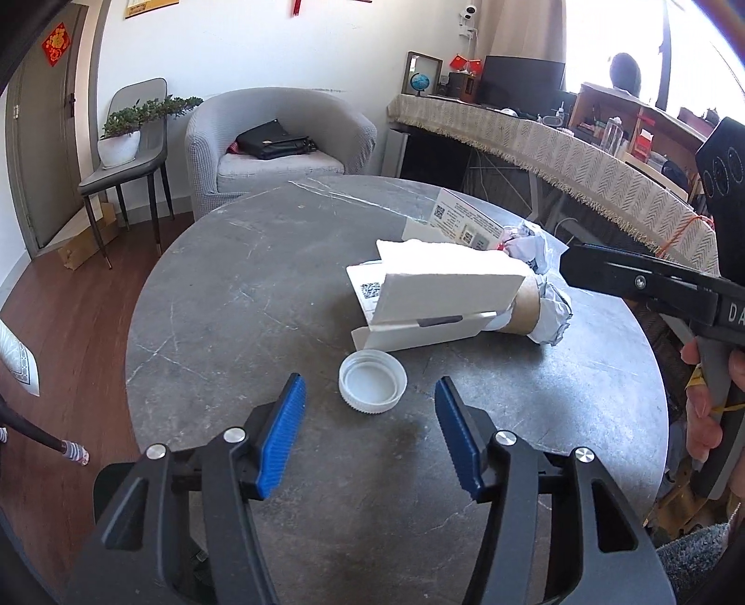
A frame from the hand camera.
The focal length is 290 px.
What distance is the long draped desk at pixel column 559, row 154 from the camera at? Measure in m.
Somewhere near 0.657m.

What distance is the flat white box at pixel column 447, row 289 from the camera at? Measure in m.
Somewhere near 0.121m.

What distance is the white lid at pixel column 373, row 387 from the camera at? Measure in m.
Somewhere near 0.129m.

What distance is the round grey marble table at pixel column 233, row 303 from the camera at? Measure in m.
Somewhere near 0.162m.

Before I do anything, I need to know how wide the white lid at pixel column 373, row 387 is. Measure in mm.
I'd estimate 31mm.

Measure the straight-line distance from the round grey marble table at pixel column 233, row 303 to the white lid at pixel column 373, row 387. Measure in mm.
Around 100mm, point to point.

